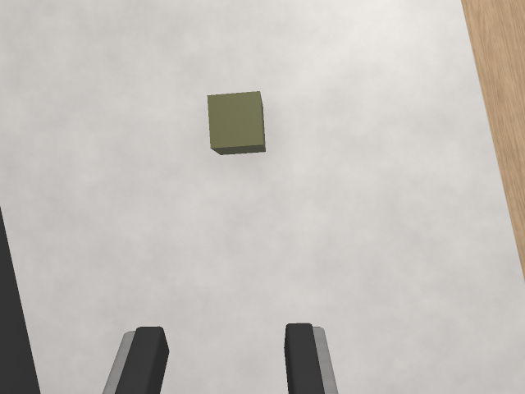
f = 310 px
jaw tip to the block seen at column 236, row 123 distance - 22.8 centimeters.
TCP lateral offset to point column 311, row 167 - 7.8 centimeters right.
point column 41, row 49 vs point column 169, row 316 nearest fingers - Point column 169, row 316.
